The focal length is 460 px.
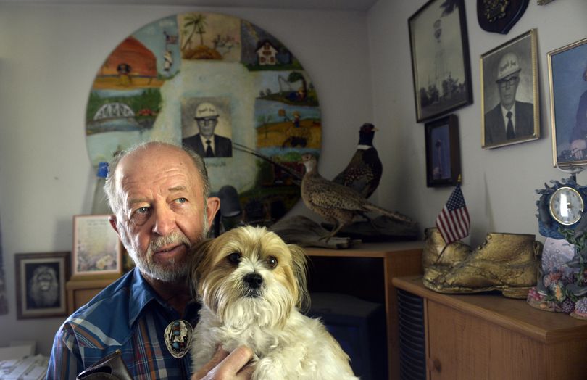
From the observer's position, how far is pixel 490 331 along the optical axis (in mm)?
1237

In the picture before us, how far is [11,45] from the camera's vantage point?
109 inches

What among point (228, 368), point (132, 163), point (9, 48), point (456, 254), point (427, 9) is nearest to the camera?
point (228, 368)

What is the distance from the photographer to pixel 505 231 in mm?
1715

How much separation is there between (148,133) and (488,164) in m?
1.98

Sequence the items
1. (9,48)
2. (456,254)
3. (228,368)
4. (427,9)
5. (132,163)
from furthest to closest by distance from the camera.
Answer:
(9,48) → (427,9) → (456,254) → (132,163) → (228,368)

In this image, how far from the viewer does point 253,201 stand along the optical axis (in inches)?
114

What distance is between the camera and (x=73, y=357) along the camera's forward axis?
1.17 meters

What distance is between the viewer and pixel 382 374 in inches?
78.7

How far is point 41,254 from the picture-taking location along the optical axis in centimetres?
273

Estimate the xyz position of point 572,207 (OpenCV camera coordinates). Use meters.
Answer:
(0.71, 0.04, 1.17)

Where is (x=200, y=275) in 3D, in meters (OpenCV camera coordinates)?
(-0.23, 0.21, 1.14)

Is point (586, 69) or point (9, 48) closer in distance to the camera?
point (586, 69)

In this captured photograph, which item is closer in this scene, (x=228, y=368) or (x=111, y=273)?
(x=228, y=368)

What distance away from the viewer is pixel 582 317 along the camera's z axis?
109 cm

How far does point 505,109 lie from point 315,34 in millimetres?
1678

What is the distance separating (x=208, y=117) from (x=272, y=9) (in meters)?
0.83

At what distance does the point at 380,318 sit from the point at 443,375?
1.64 feet

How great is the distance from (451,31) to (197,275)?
1.57 m

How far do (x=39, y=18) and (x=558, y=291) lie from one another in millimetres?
3040

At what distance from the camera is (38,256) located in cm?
273

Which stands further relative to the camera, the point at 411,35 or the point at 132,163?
the point at 411,35

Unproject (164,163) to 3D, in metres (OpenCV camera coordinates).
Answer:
(-0.36, -0.07, 1.27)
